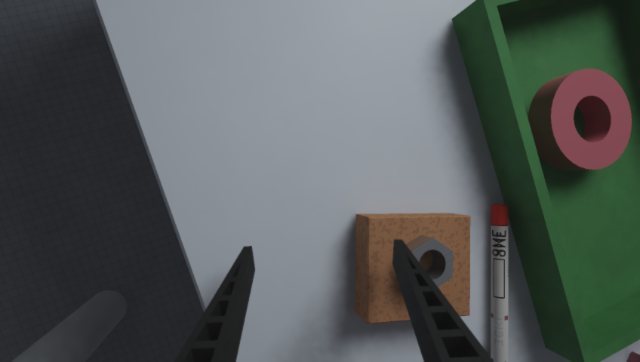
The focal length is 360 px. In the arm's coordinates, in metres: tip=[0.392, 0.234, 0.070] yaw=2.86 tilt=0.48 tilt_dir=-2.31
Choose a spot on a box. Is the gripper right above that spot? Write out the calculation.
Box: at (380, 271)
Spot straight below the gripper: (311, 245)
Gap right in the picture ≈ 0.035 m
Gap up in the picture ≈ -0.015 m
Picture right, in the arm's axes = (cos(yaw), sin(yaw)) = (cos(2.86), sin(2.86)) = (-0.961, 0.278)
Picture up, in the arm's axes = (-sin(yaw), cos(yaw)) = (-0.278, -0.961)
Move = gap right × picture right + gap up × picture up = 0.035 × (-0.961, 0.278) + (-0.015) × (-0.278, -0.961) = (-0.029, 0.024) m
Goal = tip + move = (0.392, 0.234) + (-0.029, 0.024) = (0.363, 0.258) m
Length of the move = √((-0.029)² + 0.024²) = 0.038 m
Lined up (within 0.02 m)? 0.038 ≥ 0.02, so no
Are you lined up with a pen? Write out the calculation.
Pen: at (500, 283)
Spot straight below the gripper: (311, 245)
Gap right in the picture ≈ 0.125 m
Gap up in the picture ≈ -0.035 m
Picture right, in the arm's axes = (cos(yaw), sin(yaw)) = (cos(2.86), sin(2.86)) = (-0.961, 0.278)
Picture up, in the arm's axes = (-sin(yaw), cos(yaw)) = (-0.278, -0.961)
Move = gap right × picture right + gap up × picture up = 0.125 × (-0.961, 0.278) + (-0.035) × (-0.278, -0.961) = (-0.110, 0.068) m
Goal = tip + move = (0.392, 0.234) + (-0.110, 0.068) = (0.282, 0.302) m
Length of the move = √((-0.110)² + 0.068²) = 0.129 m
Lined up (within 0.02 m)? 0.129 ≥ 0.02, so no
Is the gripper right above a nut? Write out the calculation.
Nut: at (439, 257)
Spot straight below the gripper: (311, 245)
Gap right in the picture ≈ 0.068 m
Gap up in the picture ≈ -0.007 m
Picture right, in the arm's axes = (cos(yaw), sin(yaw)) = (cos(2.86), sin(2.86)) = (-0.961, 0.278)
Picture up, in the arm's axes = (-sin(yaw), cos(yaw)) = (-0.278, -0.961)
Move = gap right × picture right + gap up × picture up = 0.068 × (-0.961, 0.278) + (-0.007) × (-0.278, -0.961) = (-0.063, 0.026) m
Goal = tip + move = (0.392, 0.234) + (-0.063, 0.026) = (0.329, 0.260) m
Length of the move = √((-0.063)² + 0.026²) = 0.068 m
Lined up (within 0.02 m)? 0.068 ≥ 0.02, so no
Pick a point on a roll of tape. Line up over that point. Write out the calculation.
Roll of tape: at (597, 114)
Spot straight below the gripper: (311, 245)
Gap right in the picture ≈ 0.209 m
Gap up in the picture ≈ 0.078 m
Picture right, in the arm's axes = (cos(yaw), sin(yaw)) = (cos(2.86), sin(2.86)) = (-0.961, 0.278)
Picture up, in the arm's axes = (-sin(yaw), cos(yaw)) = (-0.278, -0.961)
Move = gap right × picture right + gap up × picture up = 0.209 × (-0.961, 0.278) + 0.078 × (-0.278, -0.961) = (-0.223, -0.017) m
Goal = tip + move = (0.392, 0.234) + (-0.223, -0.017) = (0.169, 0.217) m
Length of the move = √((-0.223)² + (-0.017)²) = 0.224 m
Already lined up (within 0.02 m)? 0.224 ≥ 0.02, so no
